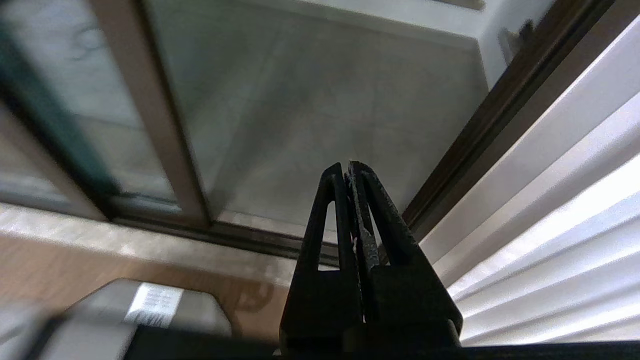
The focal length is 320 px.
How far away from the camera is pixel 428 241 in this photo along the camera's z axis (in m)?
1.063

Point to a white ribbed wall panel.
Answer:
(549,209)
